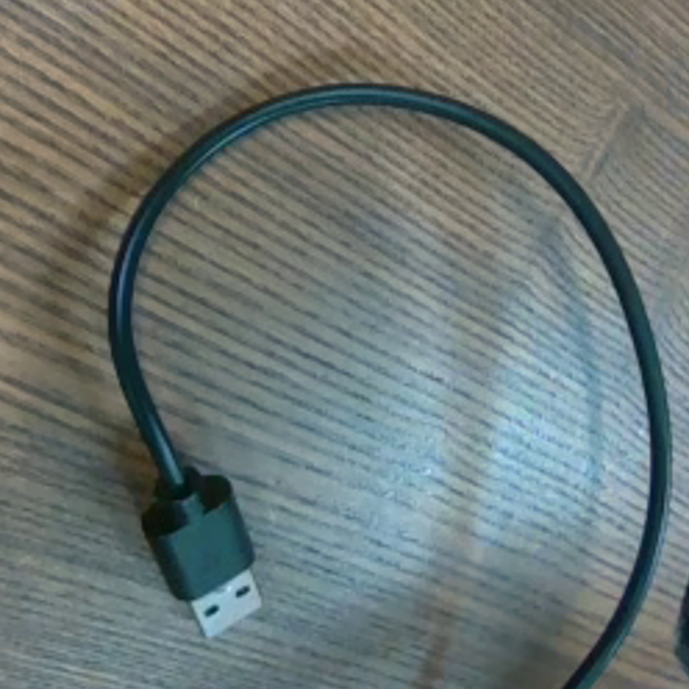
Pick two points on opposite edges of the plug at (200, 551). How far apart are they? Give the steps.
True size ≈ 1.5 cm
Edge pixels: (159, 568), (247, 533)
Size in the image = √((247 − 159)² + (568 − 533)²) = 95 px
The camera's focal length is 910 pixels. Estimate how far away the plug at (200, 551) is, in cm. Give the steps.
Distance = focal length × true size / size in the image = 910 × 1.5 / 95 = 14.4 cm
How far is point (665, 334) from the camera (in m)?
0.19
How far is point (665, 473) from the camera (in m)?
0.19
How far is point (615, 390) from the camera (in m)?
0.19
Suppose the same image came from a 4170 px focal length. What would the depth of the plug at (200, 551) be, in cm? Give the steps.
Distance = focal length × true size / size in the image = 4170 × 1.5 / 95 = 65.8 cm
